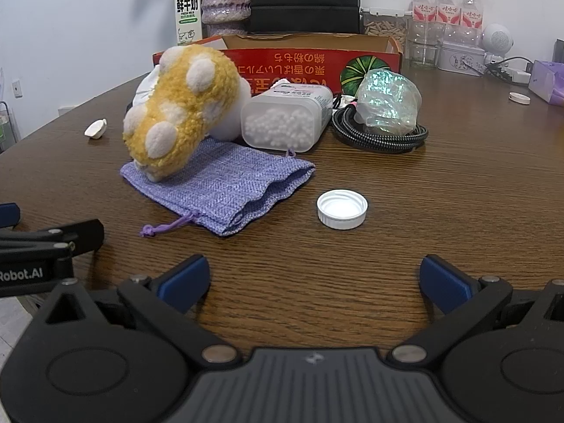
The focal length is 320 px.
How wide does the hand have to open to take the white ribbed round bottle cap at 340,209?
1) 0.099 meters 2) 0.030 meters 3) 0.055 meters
2
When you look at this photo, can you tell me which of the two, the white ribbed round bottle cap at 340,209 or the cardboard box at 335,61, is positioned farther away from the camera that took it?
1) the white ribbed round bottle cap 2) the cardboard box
2
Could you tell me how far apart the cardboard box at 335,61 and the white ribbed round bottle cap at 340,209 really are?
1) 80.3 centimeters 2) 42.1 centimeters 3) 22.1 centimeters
3
